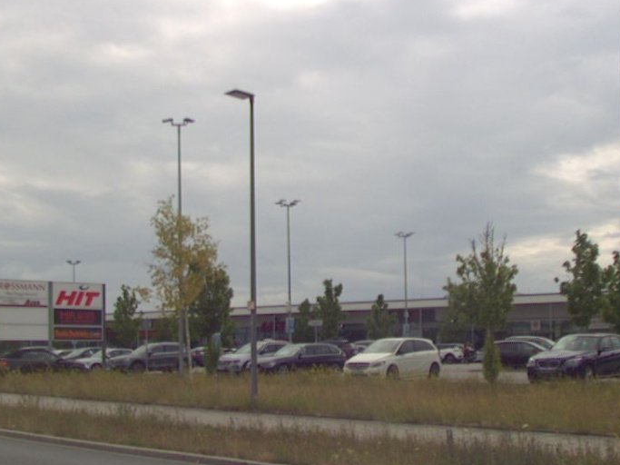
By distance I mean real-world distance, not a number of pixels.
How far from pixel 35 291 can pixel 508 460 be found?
3630 centimetres

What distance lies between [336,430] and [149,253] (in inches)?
450

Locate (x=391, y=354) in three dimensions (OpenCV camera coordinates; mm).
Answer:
(2818, 4119, 31200)

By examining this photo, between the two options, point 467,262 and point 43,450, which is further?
point 467,262

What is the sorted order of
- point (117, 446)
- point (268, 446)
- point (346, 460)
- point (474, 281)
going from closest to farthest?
1. point (346, 460)
2. point (268, 446)
3. point (117, 446)
4. point (474, 281)

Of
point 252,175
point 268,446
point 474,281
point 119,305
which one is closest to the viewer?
point 268,446

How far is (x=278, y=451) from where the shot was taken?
12.5m

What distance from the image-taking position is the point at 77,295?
144 ft

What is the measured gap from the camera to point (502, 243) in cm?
2533

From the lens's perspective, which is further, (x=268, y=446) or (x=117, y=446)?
(x=117, y=446)

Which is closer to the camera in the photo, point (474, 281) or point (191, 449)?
point (191, 449)

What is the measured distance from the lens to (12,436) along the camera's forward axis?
51.8 feet

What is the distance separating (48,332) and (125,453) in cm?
3096

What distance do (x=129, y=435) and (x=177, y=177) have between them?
23334mm

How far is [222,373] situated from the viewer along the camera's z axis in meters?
30.8

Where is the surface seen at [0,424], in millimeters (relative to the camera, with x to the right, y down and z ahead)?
(-6002, 3608, 17100)

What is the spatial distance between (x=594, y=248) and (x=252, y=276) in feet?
76.7

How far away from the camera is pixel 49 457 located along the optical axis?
1294cm

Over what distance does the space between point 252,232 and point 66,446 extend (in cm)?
763

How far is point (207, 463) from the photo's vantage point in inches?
475

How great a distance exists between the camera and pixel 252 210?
2088 cm

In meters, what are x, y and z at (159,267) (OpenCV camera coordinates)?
(-4.17, 0.94, 24.93)

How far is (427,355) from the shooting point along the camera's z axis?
32732mm
